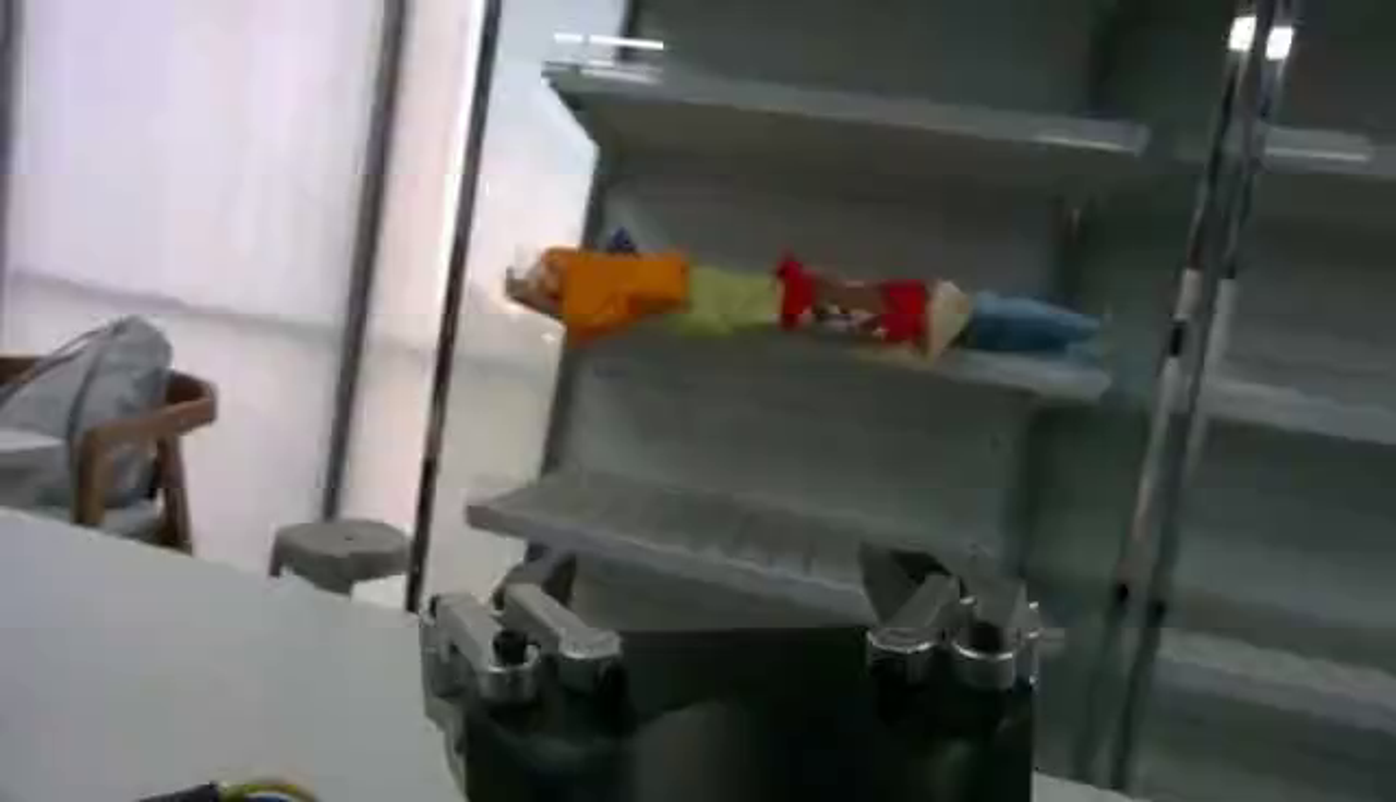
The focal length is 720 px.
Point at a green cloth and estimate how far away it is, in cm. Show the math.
Pixel: (733, 299)
Opposite edges: (688, 298), (779, 308)
Apparent size = √((779 - 688)² + (308 - 298)²) = 92 px
Real size ≈ 13.5 cm
Distance from the camera = focal length · real size / apparent size = 720 · 13.5 / 92 = 105.7 cm
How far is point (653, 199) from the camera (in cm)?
146.7
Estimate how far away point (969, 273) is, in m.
1.358
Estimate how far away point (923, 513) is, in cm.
136.5
